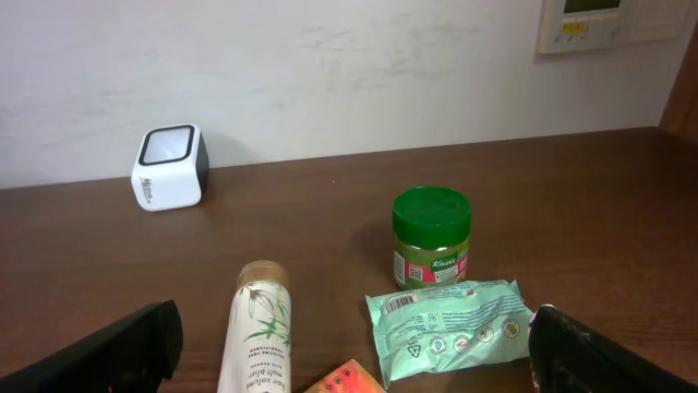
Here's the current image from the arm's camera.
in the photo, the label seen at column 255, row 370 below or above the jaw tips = Below.
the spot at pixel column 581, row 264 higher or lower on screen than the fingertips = Higher.
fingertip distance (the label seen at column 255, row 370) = 157 mm.
